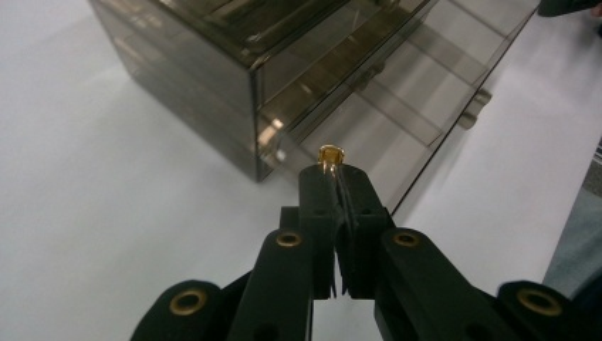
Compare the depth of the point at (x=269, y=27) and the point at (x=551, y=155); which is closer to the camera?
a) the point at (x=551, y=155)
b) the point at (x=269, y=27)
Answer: b
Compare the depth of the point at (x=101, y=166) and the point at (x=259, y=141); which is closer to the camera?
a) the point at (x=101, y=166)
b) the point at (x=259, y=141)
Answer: b
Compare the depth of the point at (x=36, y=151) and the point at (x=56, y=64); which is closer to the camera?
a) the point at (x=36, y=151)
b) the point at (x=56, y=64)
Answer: a
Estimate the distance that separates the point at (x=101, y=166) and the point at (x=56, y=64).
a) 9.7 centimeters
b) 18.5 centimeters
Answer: a
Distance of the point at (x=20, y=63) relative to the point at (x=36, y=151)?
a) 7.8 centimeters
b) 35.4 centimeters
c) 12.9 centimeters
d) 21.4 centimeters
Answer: a
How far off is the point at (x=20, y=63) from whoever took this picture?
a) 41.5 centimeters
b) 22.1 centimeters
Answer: b
